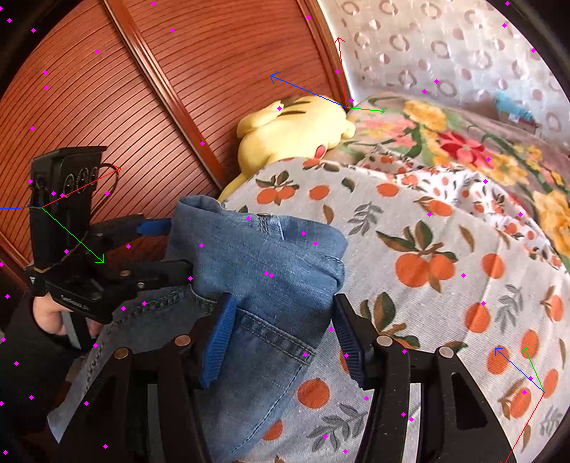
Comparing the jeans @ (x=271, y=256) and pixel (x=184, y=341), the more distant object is the jeans @ (x=271, y=256).
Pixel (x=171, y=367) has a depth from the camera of 6.0cm.
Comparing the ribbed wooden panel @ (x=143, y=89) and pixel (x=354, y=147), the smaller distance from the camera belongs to the ribbed wooden panel @ (x=143, y=89).
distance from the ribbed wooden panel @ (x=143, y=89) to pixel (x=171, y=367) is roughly 62.3cm
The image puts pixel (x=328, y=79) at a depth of 78.5cm.
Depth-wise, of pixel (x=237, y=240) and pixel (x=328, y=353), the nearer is pixel (x=237, y=240).
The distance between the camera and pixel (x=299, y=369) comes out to 11.0cm.
